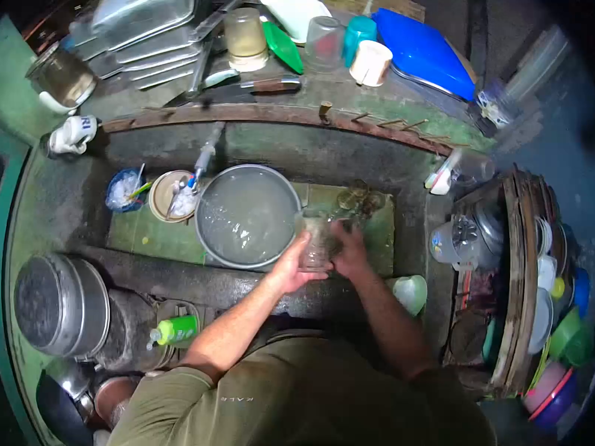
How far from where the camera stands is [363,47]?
1.180ft

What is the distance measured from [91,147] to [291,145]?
907mm

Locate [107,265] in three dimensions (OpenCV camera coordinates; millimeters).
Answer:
(-728, 154, 645)

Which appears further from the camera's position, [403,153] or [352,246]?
[403,153]

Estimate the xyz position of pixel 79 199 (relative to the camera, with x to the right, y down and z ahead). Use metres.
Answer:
(-0.916, -0.117, 0.634)

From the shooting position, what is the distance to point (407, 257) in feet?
2.753

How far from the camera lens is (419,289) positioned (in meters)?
0.649

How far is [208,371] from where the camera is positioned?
0.270 meters

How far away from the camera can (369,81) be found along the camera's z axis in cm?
42.9

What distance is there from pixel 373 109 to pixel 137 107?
25.09 inches

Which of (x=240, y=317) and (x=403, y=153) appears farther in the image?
(x=403, y=153)

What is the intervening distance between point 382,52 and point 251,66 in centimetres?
28.6

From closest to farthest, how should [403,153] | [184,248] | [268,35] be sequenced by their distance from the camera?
[268,35] → [403,153] → [184,248]

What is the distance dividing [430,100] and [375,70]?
0.608 ft

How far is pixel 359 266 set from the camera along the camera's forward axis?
453mm

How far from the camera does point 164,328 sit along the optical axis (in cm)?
55.1

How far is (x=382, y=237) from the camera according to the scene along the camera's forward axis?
0.982m

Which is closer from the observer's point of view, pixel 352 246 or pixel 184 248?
pixel 352 246

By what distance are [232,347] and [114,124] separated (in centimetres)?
74.8

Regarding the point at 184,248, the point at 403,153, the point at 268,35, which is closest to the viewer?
the point at 268,35

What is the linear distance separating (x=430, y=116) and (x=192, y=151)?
77.1 cm

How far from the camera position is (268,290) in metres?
0.439

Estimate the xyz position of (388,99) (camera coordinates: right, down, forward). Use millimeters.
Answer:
(226, -300, 466)
